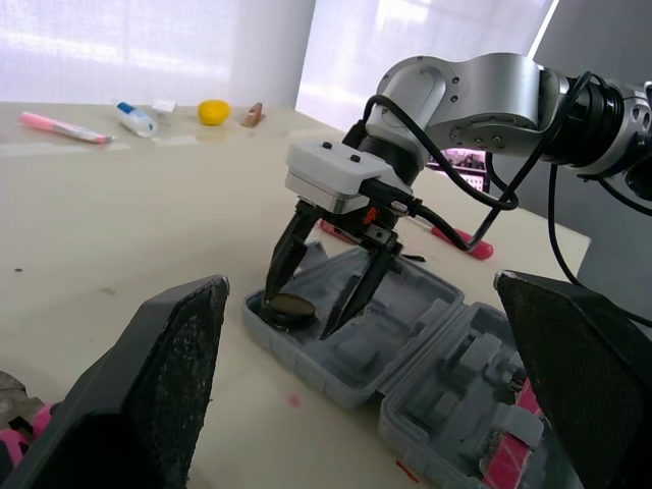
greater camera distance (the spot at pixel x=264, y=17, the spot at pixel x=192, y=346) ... The spot at pixel x=264, y=17.
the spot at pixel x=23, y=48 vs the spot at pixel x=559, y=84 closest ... The spot at pixel x=559, y=84.
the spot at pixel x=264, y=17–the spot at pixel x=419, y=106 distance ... 0.823 meters.
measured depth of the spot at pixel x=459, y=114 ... 0.262 meters.
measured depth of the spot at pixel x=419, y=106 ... 0.268 meters.
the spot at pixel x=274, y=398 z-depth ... 0.242 meters.
